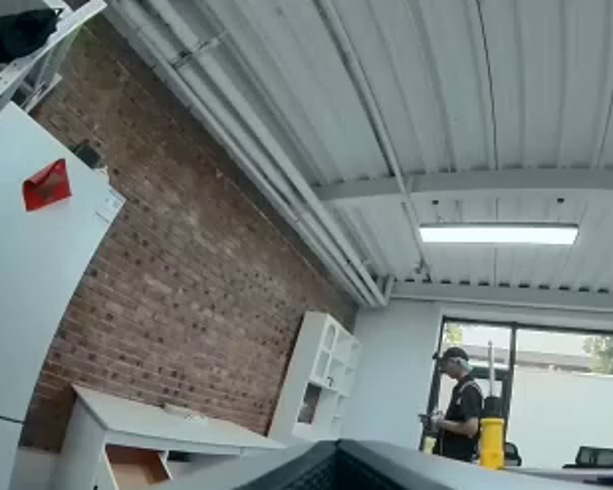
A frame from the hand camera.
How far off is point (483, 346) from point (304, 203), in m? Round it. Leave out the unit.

2.84

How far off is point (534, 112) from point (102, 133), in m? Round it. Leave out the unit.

2.52

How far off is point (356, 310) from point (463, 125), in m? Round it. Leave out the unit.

2.82

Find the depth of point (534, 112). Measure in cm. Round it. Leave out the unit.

155

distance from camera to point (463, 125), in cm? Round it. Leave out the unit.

185

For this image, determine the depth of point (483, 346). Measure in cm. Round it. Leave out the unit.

326

